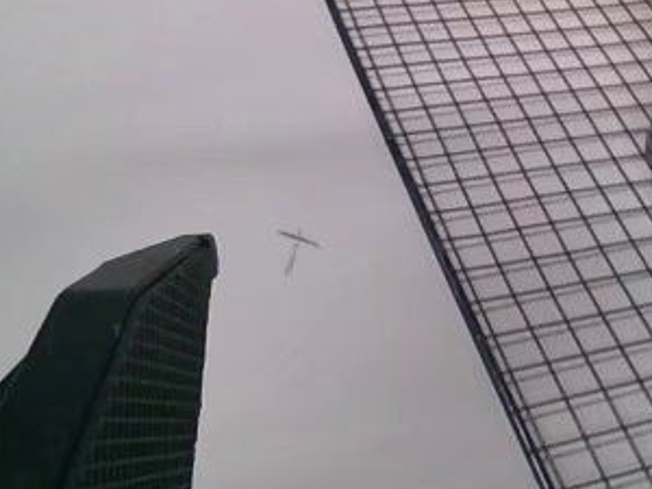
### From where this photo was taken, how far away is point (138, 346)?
3.0 in.

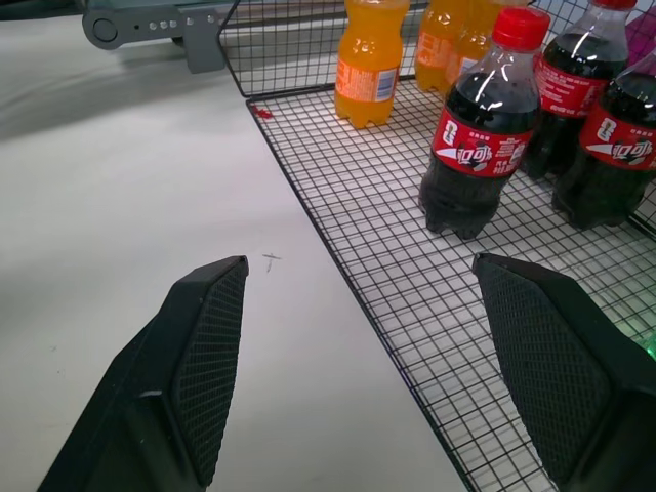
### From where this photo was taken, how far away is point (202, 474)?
2.7 in.

